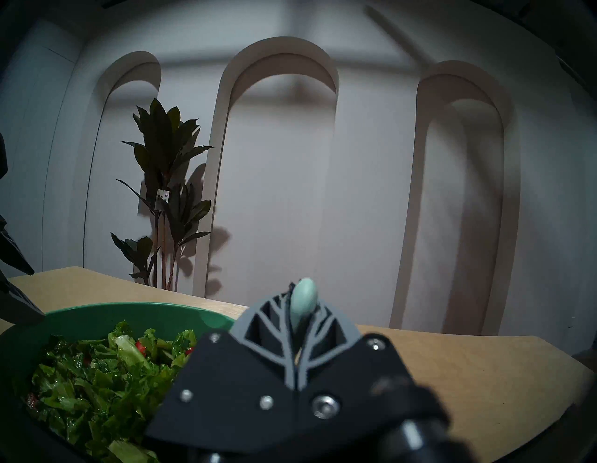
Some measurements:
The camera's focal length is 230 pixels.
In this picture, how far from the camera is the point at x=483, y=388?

around 24.1 centimeters

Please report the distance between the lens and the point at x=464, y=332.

around 147.1 centimeters

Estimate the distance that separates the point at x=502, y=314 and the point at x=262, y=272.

around 165.9 centimeters

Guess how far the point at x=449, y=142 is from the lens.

around 147.1 centimeters

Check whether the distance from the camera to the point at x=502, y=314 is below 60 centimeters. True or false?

false

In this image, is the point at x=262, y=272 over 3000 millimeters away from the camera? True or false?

false

